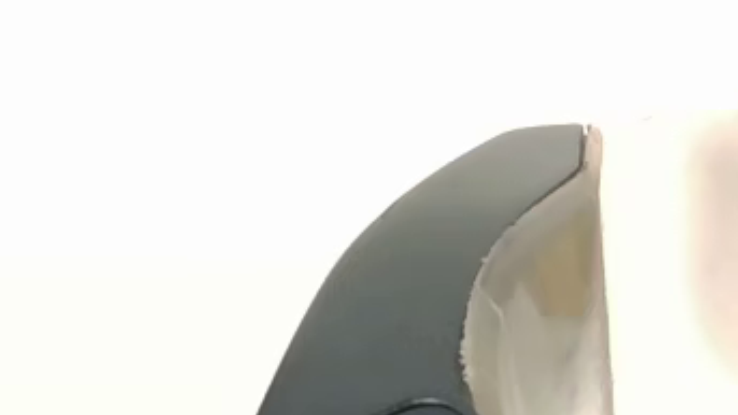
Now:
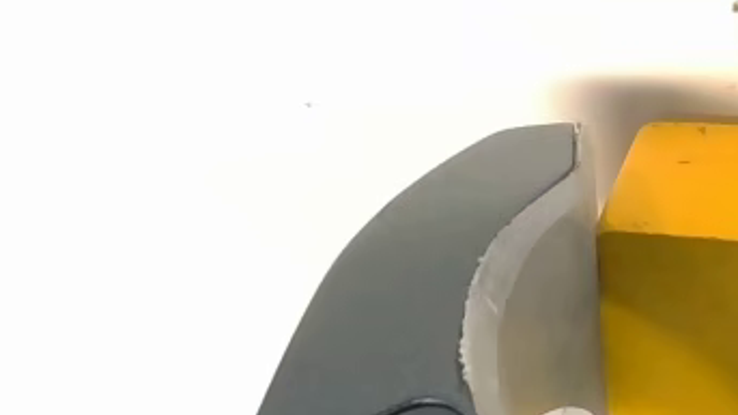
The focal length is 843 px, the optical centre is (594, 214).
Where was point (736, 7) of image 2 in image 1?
out of view
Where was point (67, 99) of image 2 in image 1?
[412, 83]
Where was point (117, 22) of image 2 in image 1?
[489, 23]
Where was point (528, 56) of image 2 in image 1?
out of view
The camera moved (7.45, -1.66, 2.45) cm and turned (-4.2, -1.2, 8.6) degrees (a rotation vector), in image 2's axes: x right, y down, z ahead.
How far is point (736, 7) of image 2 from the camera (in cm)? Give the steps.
Match in image 1: out of view, so can't triangulate
Depth ≈ 15.1 cm
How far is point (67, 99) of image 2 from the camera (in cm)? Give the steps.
Match in image 1: (412, 83)
Lens distortion: small
Without the rotation = (412, 83) rotated by (4.2, 1.2, -8.6) degrees = (406, 48)
Parallax in x = 406 − 67 = 339 px
Pixels from centre = 406 − 594 = -188 px
Depth = (focal length × move right − pixels from centre × move ahead) ÷ parallax = (843 × 7.45 − (-188) × 2.45) ÷ 339 = (6280.35 − (-460.6)) ÷ 339 = 6740.95 ÷ 339 = 19.9 cm
